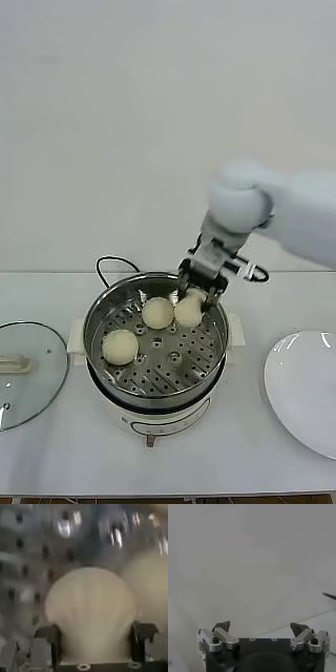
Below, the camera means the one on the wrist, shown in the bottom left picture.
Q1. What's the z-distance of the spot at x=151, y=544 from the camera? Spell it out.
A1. thirty-five centimetres

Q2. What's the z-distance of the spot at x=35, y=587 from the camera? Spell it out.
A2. thirty-three centimetres

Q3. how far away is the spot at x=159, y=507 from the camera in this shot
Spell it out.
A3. thirty-three centimetres

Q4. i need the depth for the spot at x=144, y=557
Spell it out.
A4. thirty-three centimetres

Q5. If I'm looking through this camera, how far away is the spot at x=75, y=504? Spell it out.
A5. thirty-three centimetres

